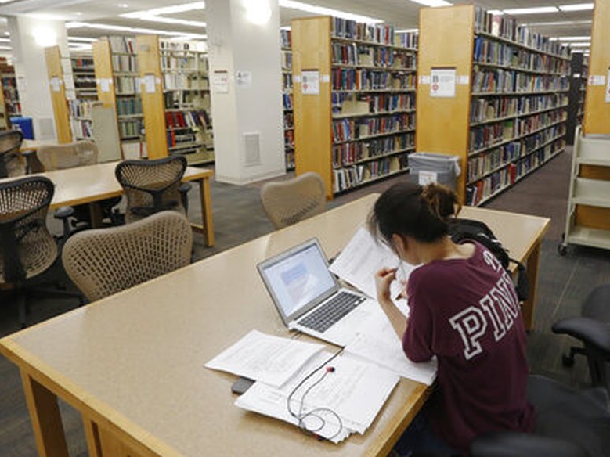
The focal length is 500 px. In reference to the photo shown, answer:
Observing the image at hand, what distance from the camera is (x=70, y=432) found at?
2.18 m

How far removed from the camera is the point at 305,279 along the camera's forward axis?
1665 mm

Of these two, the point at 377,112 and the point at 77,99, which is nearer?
the point at 377,112

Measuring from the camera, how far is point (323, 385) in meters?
1.19

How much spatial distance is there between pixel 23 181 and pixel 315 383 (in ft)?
7.87

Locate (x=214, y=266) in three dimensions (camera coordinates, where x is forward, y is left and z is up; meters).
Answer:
(2.01, 0.36, -0.15)

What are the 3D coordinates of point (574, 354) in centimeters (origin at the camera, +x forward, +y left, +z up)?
(260, -141, -66)

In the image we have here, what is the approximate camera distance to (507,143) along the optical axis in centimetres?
669

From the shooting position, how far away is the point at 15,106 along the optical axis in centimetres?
1271

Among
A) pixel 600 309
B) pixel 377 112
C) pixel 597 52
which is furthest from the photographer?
pixel 377 112

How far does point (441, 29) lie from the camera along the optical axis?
4.78 metres

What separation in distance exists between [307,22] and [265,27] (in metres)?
1.40

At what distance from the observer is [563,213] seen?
558 cm

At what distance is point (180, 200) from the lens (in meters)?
3.93

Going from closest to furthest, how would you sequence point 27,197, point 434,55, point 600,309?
point 600,309 < point 27,197 < point 434,55

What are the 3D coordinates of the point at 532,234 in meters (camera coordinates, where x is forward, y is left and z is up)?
(2.31, -1.05, -0.03)

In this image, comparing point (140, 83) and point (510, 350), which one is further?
point (140, 83)

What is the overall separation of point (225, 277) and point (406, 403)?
95 cm

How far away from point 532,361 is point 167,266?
1.91 metres

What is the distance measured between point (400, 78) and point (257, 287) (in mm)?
6688

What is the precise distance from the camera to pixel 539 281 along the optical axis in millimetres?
3683

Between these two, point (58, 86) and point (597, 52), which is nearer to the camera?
point (597, 52)

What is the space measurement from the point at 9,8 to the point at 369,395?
34.4ft
